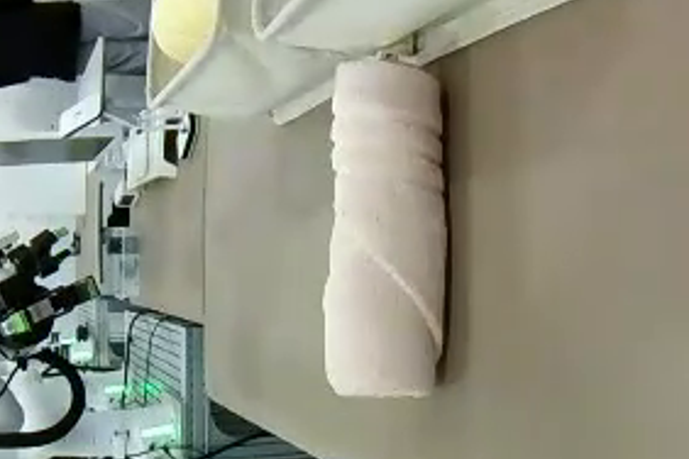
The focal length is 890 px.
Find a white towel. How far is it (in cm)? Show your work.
Pixel: (387, 150)
Edge pixels: (386, 62), (386, 396)
Size in the image = 396 - 62 = 334 px
Actual size ≈ 20.9 cm
Depth = focal length · actual size / size in the image = 890 · 20.9 / 334 = 55.7 cm
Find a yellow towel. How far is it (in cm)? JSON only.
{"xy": [186, 1], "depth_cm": 73.4}
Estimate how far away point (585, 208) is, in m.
0.446
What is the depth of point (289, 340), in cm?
85.7
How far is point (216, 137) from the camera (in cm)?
112.1
